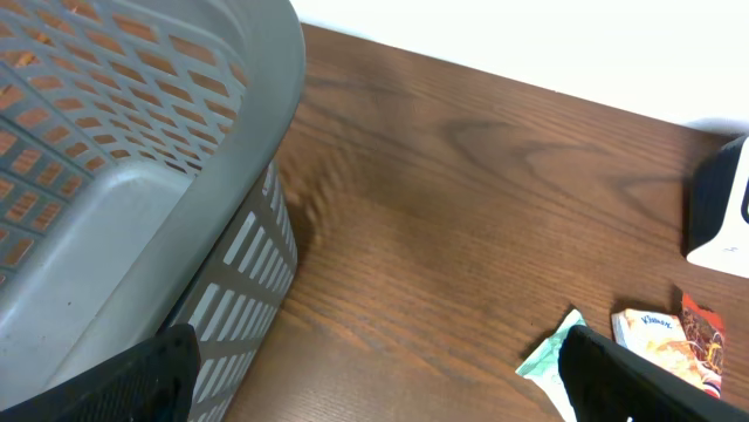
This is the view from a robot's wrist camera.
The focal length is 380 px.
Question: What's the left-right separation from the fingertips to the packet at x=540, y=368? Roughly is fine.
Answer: It's 15 cm to the right.

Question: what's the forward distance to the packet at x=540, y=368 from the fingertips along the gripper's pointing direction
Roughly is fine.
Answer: Approx. 17 cm.

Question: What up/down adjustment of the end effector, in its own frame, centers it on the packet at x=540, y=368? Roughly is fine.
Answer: It's 20 cm down in the gripper's frame.

